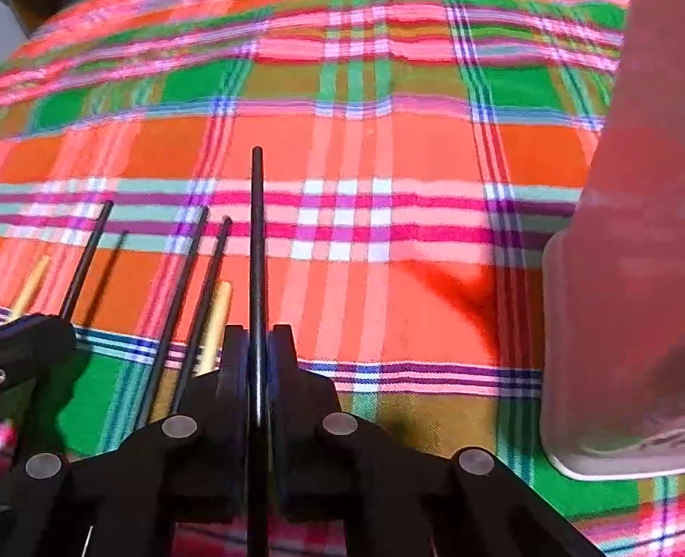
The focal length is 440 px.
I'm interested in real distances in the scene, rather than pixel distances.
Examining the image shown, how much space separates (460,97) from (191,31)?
0.699 feet

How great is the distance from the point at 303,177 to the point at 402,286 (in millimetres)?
70

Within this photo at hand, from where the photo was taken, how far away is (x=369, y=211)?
0.182 meters

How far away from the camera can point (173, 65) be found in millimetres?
251

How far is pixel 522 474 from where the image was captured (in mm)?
126

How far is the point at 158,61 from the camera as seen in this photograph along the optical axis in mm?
259

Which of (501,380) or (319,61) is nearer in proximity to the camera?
(501,380)

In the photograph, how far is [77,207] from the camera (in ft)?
0.645

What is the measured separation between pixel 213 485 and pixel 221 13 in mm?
361

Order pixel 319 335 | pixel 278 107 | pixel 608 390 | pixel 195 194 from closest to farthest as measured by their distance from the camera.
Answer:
pixel 608 390
pixel 319 335
pixel 195 194
pixel 278 107

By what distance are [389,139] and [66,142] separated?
195 mm

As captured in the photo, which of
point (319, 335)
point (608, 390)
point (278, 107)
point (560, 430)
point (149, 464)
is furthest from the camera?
point (278, 107)

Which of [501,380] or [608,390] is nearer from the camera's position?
[608,390]

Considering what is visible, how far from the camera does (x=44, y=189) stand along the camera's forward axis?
0.206 meters

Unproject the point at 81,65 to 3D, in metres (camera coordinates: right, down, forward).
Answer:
(-0.207, -0.173, 0.279)

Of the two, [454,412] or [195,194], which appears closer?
[454,412]

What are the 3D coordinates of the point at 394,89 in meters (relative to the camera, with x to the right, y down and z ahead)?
(0.031, -0.098, 0.218)

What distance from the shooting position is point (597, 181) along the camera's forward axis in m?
0.118

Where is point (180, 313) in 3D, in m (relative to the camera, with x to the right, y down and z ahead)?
(-0.063, 0.014, 0.164)

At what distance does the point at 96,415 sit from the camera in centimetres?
14.4

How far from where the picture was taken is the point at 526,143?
0.195 metres

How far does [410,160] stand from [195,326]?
0.387 ft
